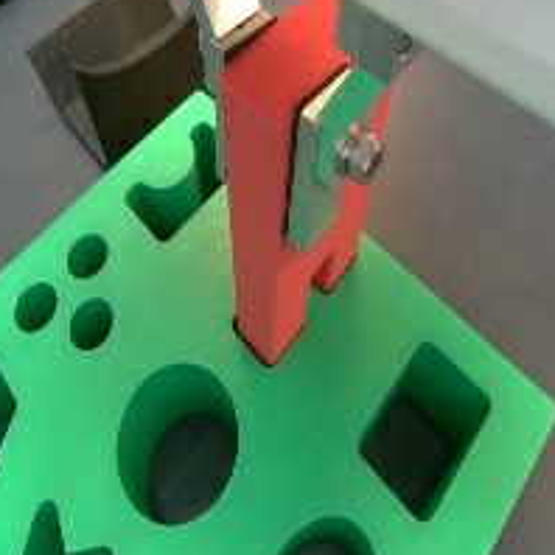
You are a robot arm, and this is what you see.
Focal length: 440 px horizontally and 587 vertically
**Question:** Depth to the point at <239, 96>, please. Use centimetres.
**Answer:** 11.6

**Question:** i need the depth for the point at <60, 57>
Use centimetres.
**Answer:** 32.7

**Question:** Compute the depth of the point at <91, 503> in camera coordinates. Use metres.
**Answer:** 0.174

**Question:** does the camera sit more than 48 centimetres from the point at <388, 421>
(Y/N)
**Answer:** N

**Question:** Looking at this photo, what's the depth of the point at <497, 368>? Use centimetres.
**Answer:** 19.6

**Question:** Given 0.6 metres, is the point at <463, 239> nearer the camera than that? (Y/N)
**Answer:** Y

